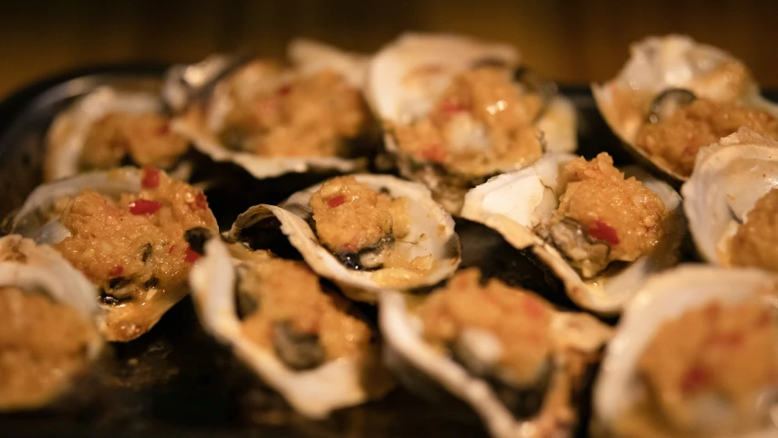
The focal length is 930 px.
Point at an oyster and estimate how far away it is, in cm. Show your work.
Location: (364, 233)
Opposite edges: (238, 216), (461, 247)
Apparent span = sqrt((461 - 238)^2 + (247 - 216)^2) = 225 px
Physical span: about 8.3 cm
Distance = focal length * physical span / apparent span = 930 * 8.3 / 225 = 34.3 cm
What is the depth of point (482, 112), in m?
0.40
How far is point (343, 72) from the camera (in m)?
0.45
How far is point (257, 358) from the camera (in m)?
0.29
